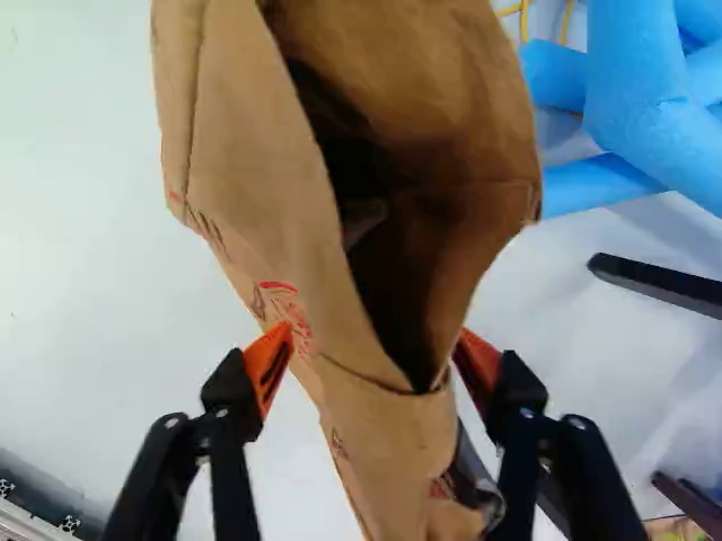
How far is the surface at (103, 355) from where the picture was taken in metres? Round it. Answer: I'd estimate 0.33 m.
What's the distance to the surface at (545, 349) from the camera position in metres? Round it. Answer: It's about 0.44 m away.
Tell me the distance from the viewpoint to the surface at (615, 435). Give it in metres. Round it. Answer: About 0.52 m from the camera.
